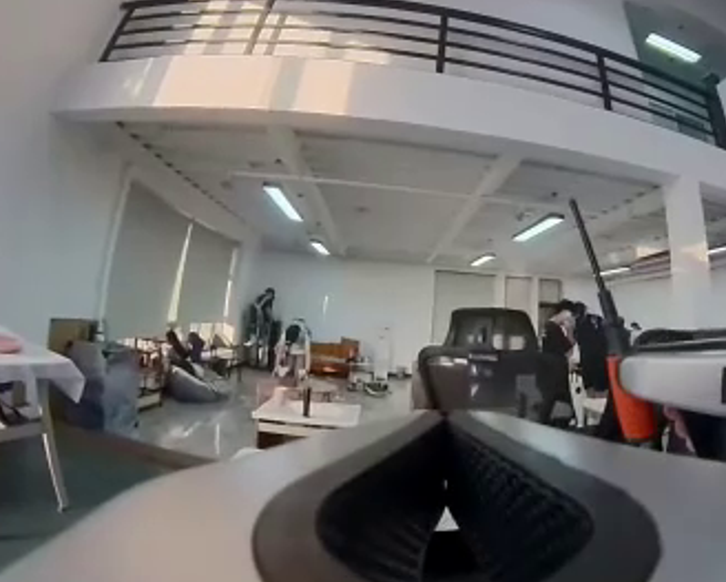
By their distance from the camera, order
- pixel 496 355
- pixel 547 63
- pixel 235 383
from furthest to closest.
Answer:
pixel 235 383
pixel 547 63
pixel 496 355

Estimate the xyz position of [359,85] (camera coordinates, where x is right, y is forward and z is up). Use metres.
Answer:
(-0.076, 2.082, 1.418)

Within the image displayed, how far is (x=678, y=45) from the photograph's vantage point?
108.74 inches

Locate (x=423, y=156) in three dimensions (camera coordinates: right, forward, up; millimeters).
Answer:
(547, 2974, 1291)

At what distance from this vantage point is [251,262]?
5.569 metres

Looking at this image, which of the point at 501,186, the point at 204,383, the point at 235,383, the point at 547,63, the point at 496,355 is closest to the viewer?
the point at 496,355

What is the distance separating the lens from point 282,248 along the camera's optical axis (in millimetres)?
5549

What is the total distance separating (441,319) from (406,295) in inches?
27.45

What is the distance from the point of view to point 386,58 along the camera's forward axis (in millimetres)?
2325

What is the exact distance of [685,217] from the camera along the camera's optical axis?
1925 millimetres

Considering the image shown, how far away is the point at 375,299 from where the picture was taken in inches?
213.17

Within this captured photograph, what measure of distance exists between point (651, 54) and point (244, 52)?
19.339 ft

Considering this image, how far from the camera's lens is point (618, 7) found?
7.603 feet

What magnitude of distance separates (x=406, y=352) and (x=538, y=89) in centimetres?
420.1

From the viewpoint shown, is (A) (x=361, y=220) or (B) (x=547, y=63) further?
(A) (x=361, y=220)

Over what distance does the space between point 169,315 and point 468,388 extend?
518.5 cm

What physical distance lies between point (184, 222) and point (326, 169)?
274.8 centimetres

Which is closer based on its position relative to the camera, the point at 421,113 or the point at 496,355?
the point at 496,355

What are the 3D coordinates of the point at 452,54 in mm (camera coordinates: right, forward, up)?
(664, 2284, 1971)

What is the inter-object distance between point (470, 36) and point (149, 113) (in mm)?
2731

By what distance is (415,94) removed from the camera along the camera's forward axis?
205.4cm

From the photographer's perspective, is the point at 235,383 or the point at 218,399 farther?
the point at 235,383

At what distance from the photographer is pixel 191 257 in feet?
18.075
